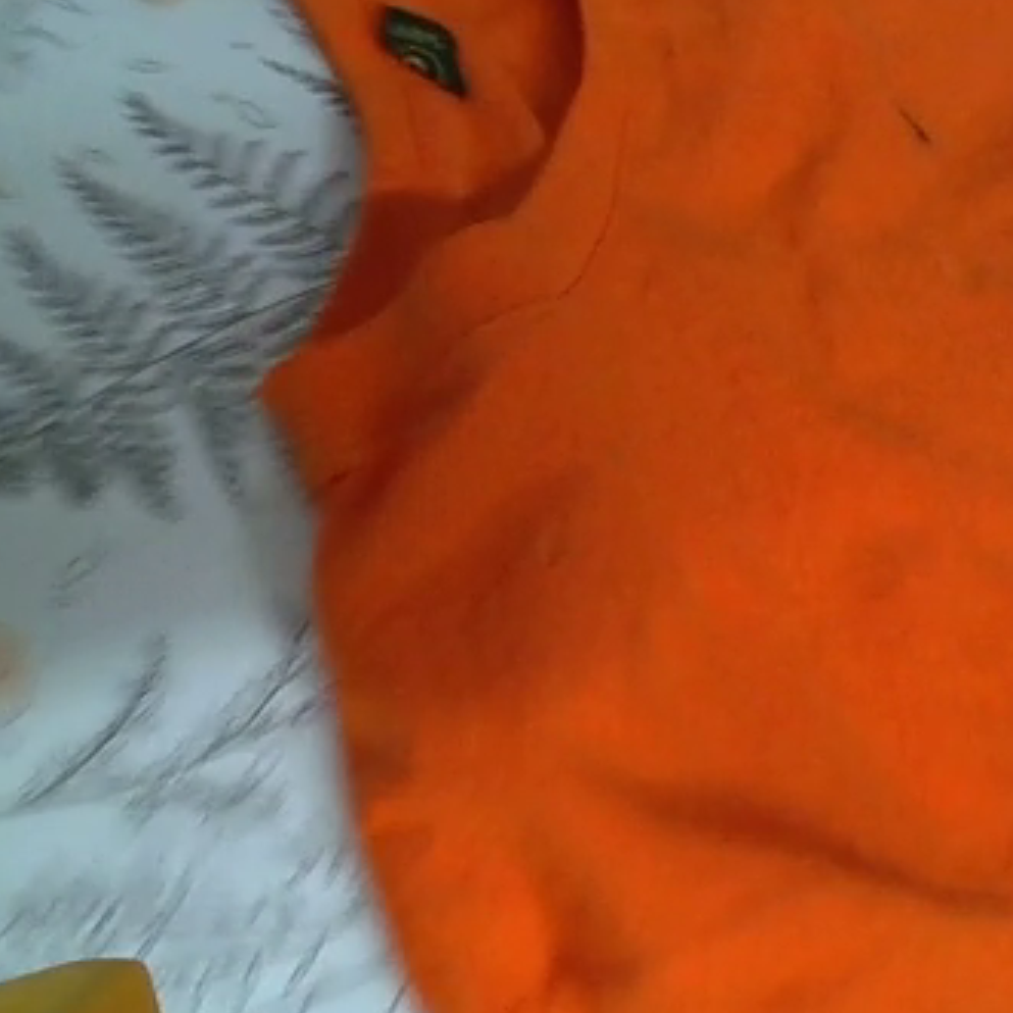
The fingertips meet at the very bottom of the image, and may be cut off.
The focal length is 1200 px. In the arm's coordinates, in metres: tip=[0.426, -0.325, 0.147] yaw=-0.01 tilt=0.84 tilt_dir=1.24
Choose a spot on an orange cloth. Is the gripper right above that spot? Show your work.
Orange cloth: at (925, 402)
Where the gripper would land: (382, 996)
Offset right in the picture ≈ 0.111 m
Offset up in the picture ≈ 0.121 m
Picture right, in the arm's axes = (cos(yaw), sin(yaw)) = (cos(-0.01), sin(-0.01)) = (1.000, -0.010)
Picture up, in the arm's axes = (-sin(yaw), cos(yaw)) = (0.010, 1.000)
Move = offset right · picture right + offset up · picture up = 0.111 · (1.000, -0.010) + 0.121 · (0.010, 1.000) = (0.112, 0.120) m
Goal = tip + move = (0.426, -0.325) + (0.112, 0.120) = (0.538, -0.205) m
Length of the move = √(0.112² + 0.120²) = 0.164 m
Lined up (within 0.02 m)? 0.164 ≥ 0.02, so no
